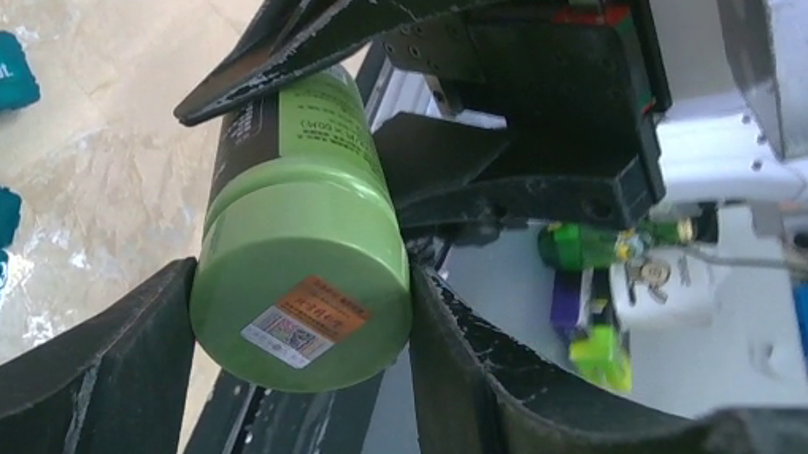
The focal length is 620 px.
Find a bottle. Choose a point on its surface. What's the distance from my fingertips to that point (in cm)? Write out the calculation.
Where the fingertips would meet: pixel (301, 274), depth ≈ 14.8 cm
Bottle: pixel (302, 277), depth ≈ 12.6 cm
Forward = object depth − fingertip depth = 12.6 − 14.8 = -2.2 cm
Right of the fingertips ≈ 0.1 cm
Down from the fingertips ≈ -0.3 cm
Distance = √(forward² + right² + down²) = √((-2.2)² + 0.1² + (-0.3)²) = 2.2 cm
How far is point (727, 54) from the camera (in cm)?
14.4
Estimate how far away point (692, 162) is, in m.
0.43
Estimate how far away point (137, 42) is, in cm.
40.9
